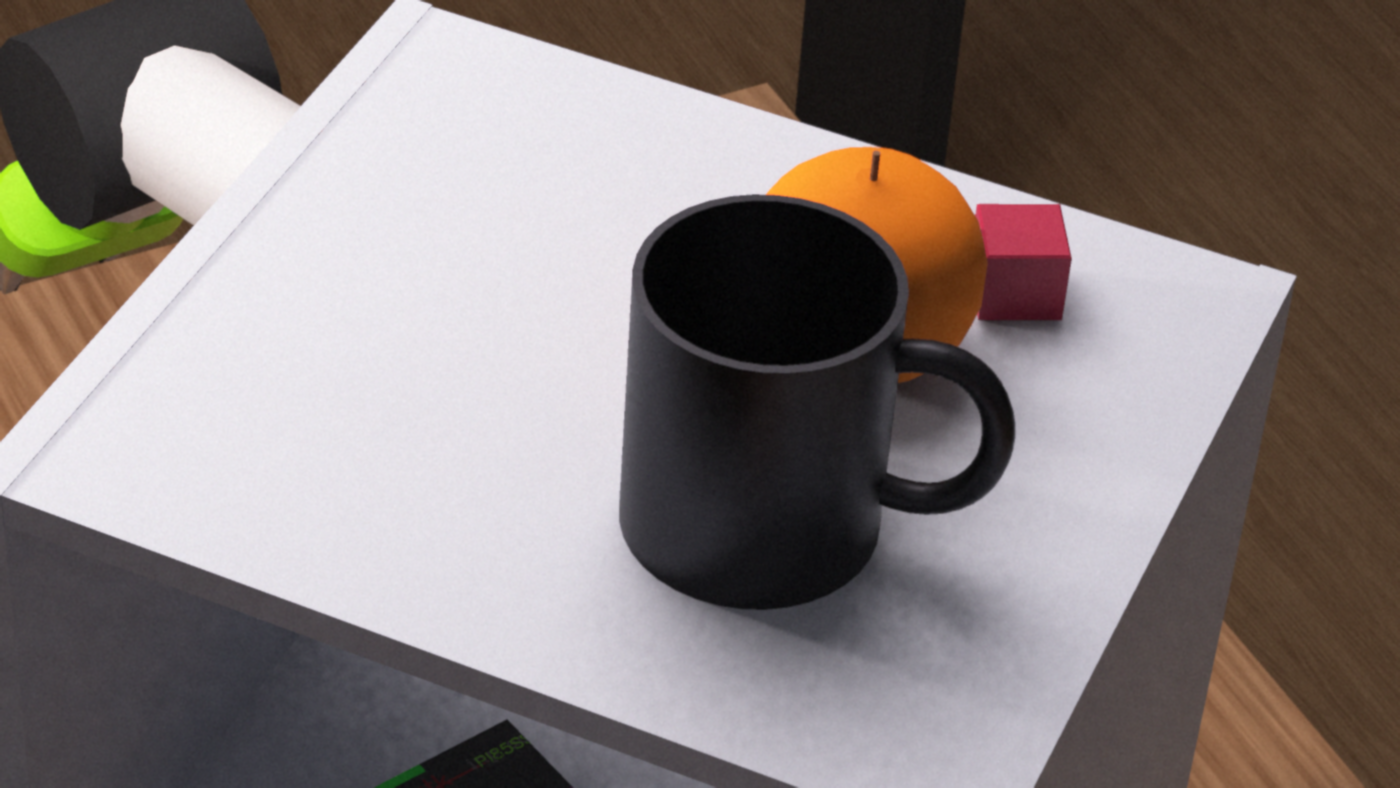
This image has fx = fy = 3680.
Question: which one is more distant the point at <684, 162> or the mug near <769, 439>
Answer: point at <684, 162>

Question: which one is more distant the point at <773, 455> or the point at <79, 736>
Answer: point at <79, 736>

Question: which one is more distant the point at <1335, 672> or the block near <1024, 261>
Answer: point at <1335, 672>

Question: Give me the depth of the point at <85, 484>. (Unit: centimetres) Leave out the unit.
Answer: 112.0

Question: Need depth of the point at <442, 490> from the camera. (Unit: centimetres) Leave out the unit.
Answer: 112.7

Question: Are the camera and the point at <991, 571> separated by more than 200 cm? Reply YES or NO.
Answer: NO.

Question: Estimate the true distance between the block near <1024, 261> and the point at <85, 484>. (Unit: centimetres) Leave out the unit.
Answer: 30.7

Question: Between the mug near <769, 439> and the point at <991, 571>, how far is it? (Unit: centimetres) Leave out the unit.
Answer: 10.2

